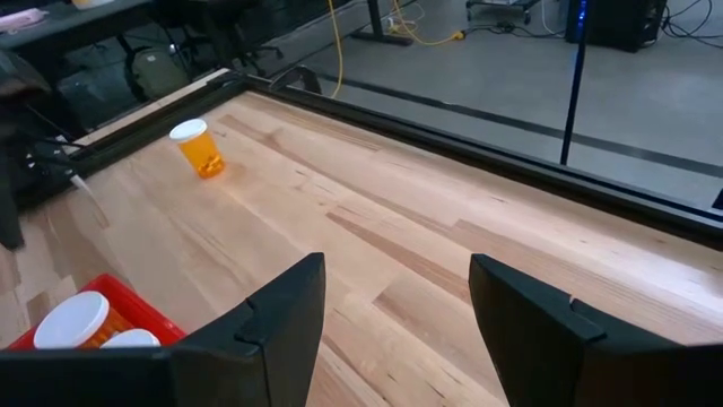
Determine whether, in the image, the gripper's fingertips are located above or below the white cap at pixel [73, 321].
above
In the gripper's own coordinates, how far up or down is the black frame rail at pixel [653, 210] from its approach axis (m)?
down 0.049 m
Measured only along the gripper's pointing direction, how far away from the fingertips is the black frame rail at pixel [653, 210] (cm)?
approximately 16.7 cm
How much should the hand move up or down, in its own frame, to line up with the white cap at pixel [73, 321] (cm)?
down 10.6 cm
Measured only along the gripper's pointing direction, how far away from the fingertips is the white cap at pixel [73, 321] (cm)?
approximately 10.7 cm
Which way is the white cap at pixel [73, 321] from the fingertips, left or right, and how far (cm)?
left 21.1 cm
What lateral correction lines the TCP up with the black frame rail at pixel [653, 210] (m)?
right 0.211 m
